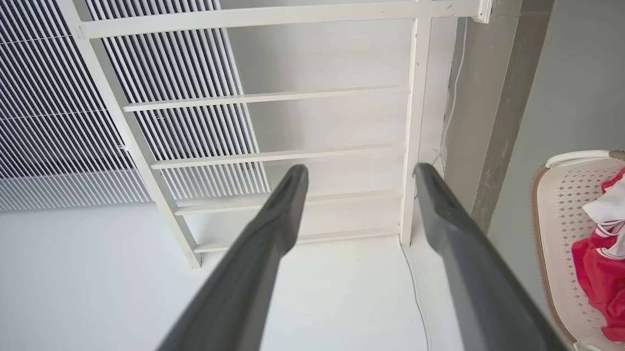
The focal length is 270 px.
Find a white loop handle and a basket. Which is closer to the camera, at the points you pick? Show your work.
White loop handle: at (572, 158), depth ≈ 37.3 cm
Basket: at (567, 181), depth ≈ 44.3 cm
Comparison: 37.3 < 44.3
Closer to the camera: white loop handle
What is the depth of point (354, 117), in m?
1.08
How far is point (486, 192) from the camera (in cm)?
80.2
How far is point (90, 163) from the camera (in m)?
1.00
